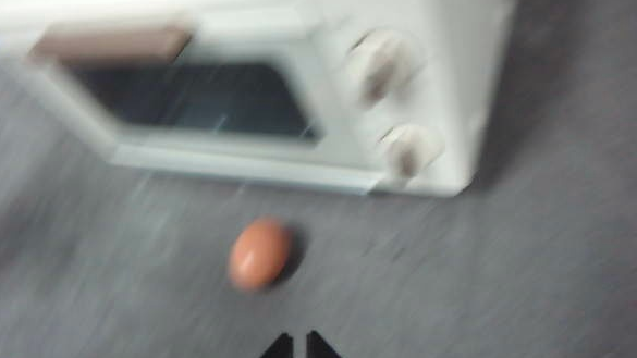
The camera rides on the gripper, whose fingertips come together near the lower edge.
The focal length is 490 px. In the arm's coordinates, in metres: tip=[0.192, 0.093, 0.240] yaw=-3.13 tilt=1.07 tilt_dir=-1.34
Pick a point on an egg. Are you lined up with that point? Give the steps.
Egg: at (260, 251)
Spot straight below the gripper: below the image
Offset right in the image ≈ -0.099 m
Offset up in the image ≈ 0.165 m
Image right, in the arm's axes = (cos(yaw), sin(yaw)) = (cos(-3.13), sin(-3.13)) = (-1.000, -0.012)
Image up, in the arm's axes = (-sin(yaw), cos(yaw)) = (0.012, -1.000)
Move = offset right × image right + offset up × image up = -0.099 × (-1.000, -0.012) + 0.165 × (0.012, -1.000) = (0.101, -0.164) m
Target = tip + move = (0.192, 0.093) + (0.101, -0.164) = (0.293, -0.071) m
Distance to move = √(0.101² + (-0.164)²) = 0.193 m
Lined up (within 0.02 m)? 0.193 ≥ 0.02, so no
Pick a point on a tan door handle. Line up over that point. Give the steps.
Tan door handle: at (161, 42)
Spot straight below the gripper: below the image
Offset right in the image ≈ -0.094 m
Offset up in the image ≈ 0.212 m
Image right, in the arm's axes = (cos(yaw), sin(yaw)) = (cos(-3.13), sin(-3.13)) = (-1.000, -0.012)
Image up, in the arm's axes = (-sin(yaw), cos(yaw)) = (0.012, -1.000)
Move = offset right × image right + offset up × image up = -0.094 × (-1.000, -0.012) + 0.212 × (0.012, -1.000) = (0.097, -0.211) m
Target = tip + move = (0.192, 0.093) + (0.097, -0.211) = (0.289, -0.118) m
Distance to move = √(0.097² + (-0.211)²) = 0.232 m
Lined up to begin with (within 0.02 m)? 0.232 ≥ 0.02, so no
